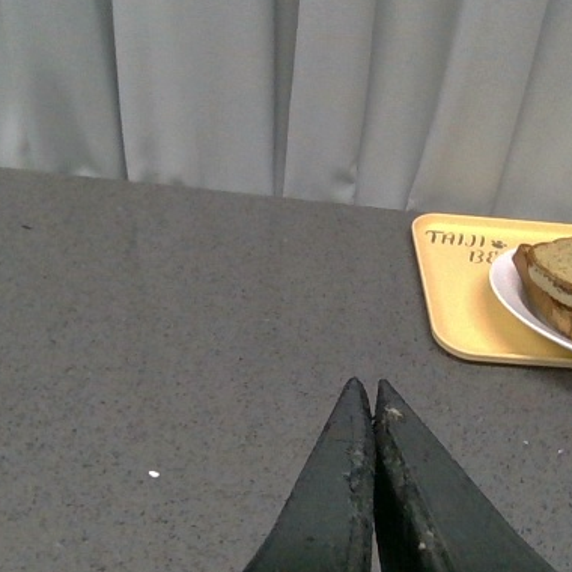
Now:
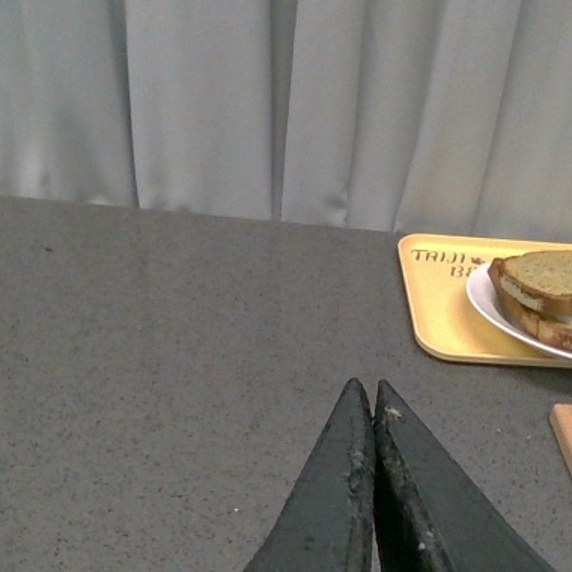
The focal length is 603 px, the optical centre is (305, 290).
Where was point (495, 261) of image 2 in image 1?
[522, 247]
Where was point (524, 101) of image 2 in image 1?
[557, 67]
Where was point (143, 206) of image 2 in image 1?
[133, 179]
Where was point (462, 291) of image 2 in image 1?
[484, 280]
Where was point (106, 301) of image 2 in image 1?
[88, 287]
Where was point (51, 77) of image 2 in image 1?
[28, 33]
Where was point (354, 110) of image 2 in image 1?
[366, 75]
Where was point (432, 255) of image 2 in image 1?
[449, 237]
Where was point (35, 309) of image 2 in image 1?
[9, 295]
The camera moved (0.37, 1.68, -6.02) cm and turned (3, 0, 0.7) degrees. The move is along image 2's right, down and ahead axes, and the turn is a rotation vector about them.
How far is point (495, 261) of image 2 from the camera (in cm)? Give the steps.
In image 1: (522, 247)
Lens distortion: small
Without the rotation = (522, 247) rotated by (-3, 0, -0.7) degrees = (521, 276)
Parallax in x = 521 − 495 = 26 px
Pixels from centre = 521 − 305 = 216 px
Depth = (focal length × move right − pixels from centre × move ahead) ÷ parallax = (603 × 0.37 − 216 × (-6.02)) ÷ 26 = (223.11 − (-1300.32)) ÷ 26 = 1523.43 ÷ 26 = 58.6 cm
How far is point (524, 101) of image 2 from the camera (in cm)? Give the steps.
In image 1: (557, 67)
Lens distortion: small
Without the rotation = (557, 67) rotated by (-3, 0, -0.7) degrees = (550, 99)
Parallax in x = 550 − 524 = 26 px
Pixels from centre = 550 − 305 = 245 px
Depth = (focal length × move right − pixels from centre × move ahead) ÷ parallax = (603 × 0.37 − 245 × (-6.02)) ÷ 26 = (223.11 − (-1474.9)) ÷ 26 = 1698.01 ÷ 26 = 65.3 cm
